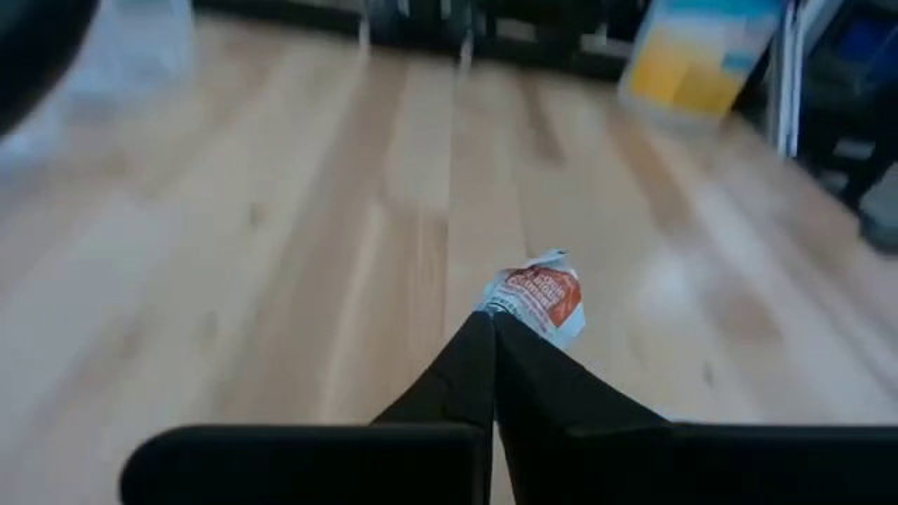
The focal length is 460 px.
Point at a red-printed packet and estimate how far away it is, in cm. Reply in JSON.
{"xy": [531, 292], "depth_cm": 12.3}
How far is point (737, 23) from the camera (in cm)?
36.6
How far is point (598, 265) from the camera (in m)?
0.25
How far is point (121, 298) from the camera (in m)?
0.18
